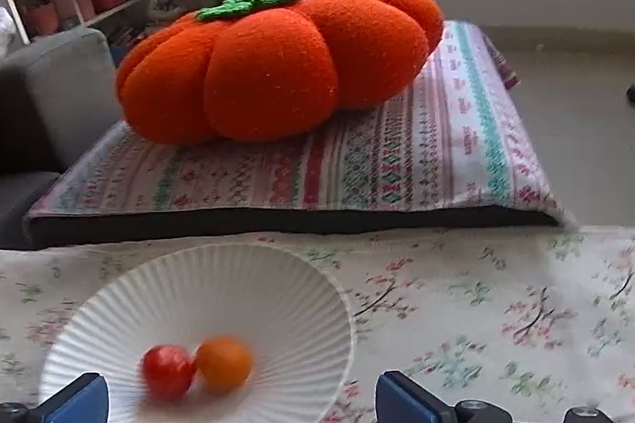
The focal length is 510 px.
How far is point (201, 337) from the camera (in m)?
0.38
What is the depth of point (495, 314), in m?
0.34
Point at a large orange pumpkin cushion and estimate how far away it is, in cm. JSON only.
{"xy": [281, 62], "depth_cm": 40.3}
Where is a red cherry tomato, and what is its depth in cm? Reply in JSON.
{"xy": [167, 371], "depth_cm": 32.1}
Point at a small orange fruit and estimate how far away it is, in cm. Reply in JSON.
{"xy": [224, 362], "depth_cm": 32.6}
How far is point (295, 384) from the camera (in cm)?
30.6
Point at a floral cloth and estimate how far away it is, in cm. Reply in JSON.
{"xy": [555, 316], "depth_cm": 31.3}
